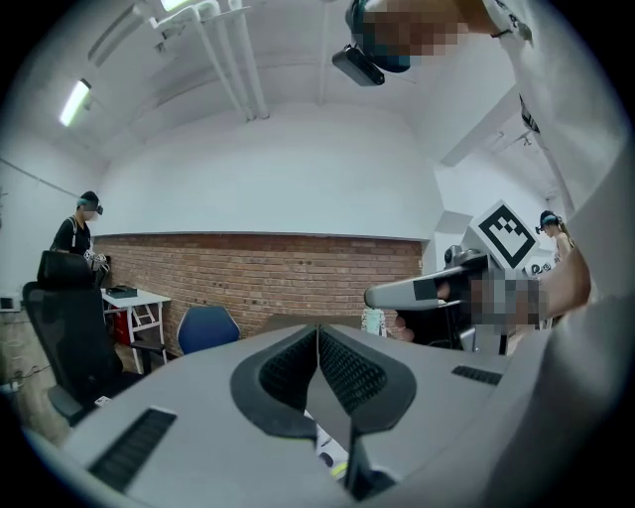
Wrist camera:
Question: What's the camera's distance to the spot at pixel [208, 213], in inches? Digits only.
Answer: 49.3

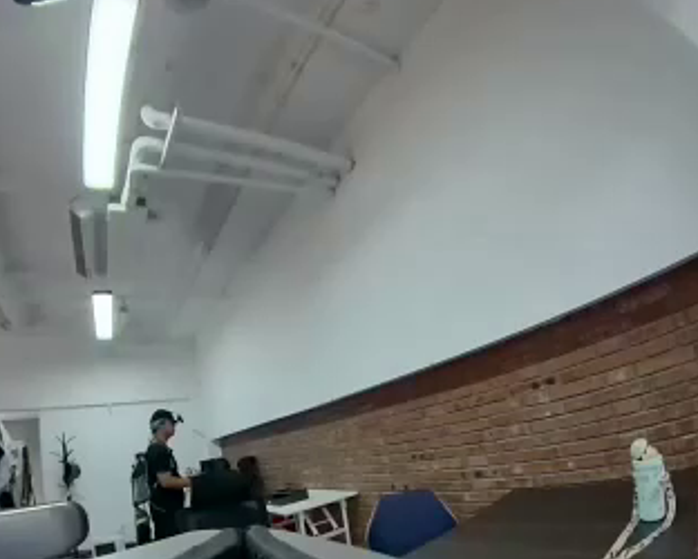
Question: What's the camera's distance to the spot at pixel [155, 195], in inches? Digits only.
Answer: 105.6

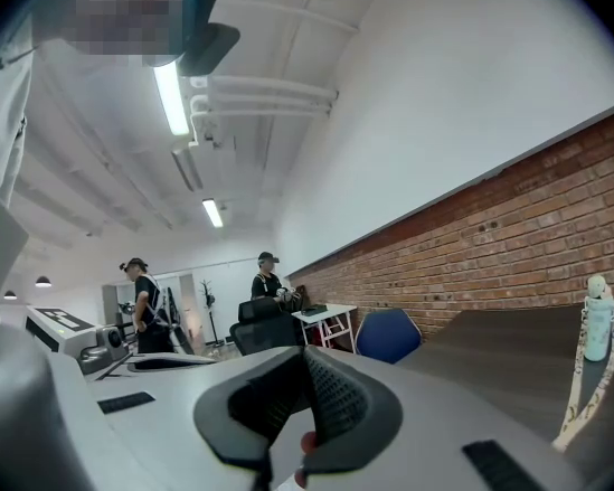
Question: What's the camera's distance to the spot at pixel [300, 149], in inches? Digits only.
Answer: 99.9

